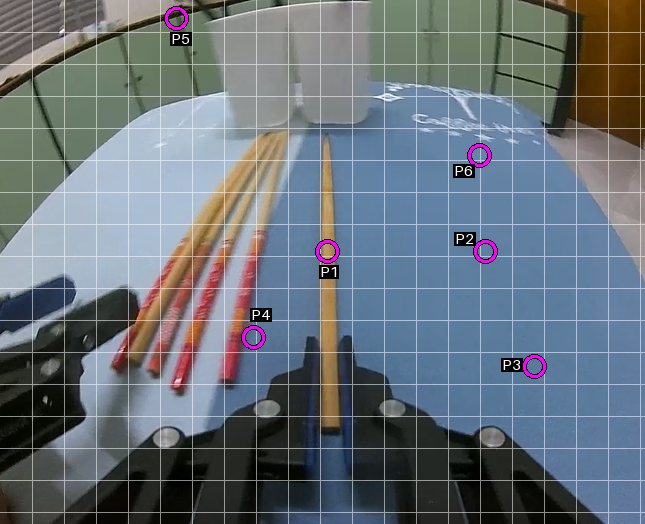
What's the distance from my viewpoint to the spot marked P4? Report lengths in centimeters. Roughly 13.8 centimeters.
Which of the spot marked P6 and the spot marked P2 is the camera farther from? The spot marked P6.
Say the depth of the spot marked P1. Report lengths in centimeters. Roughly 16.7 centimeters.
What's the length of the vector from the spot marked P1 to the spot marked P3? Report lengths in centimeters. Roughly 11.6 centimeters.
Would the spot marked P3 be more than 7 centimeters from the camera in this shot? Yes.
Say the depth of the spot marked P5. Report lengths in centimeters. Roughly 130.1 centimeters.
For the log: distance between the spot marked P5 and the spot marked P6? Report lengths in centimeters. Roughly 193.9 centimeters.
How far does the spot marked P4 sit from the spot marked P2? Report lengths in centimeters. Roughly 12.9 centimeters.
